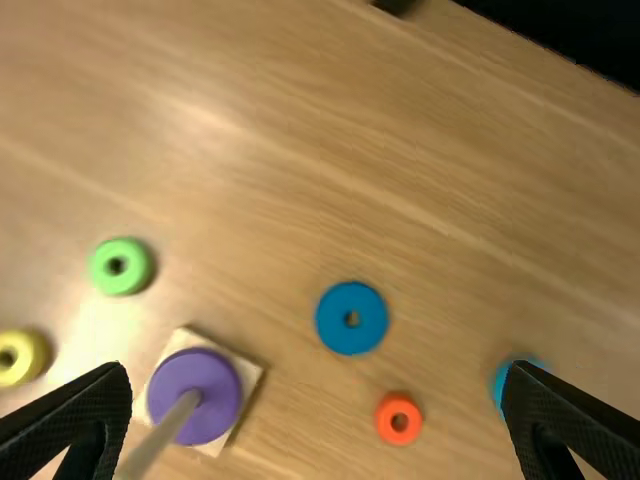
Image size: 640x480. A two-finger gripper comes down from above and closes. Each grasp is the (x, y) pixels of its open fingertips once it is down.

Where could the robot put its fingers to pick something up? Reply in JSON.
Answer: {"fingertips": [[328, 360], [369, 275]]}

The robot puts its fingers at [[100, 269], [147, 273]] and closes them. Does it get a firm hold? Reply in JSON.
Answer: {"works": false, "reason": "too_narrow"}

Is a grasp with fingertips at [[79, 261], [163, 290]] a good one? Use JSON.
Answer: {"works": true}

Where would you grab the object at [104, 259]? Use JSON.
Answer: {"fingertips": [[118, 306], [130, 229]]}

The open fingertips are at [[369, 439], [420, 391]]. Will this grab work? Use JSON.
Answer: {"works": true}

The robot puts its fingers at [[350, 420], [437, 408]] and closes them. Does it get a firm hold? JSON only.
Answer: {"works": true}

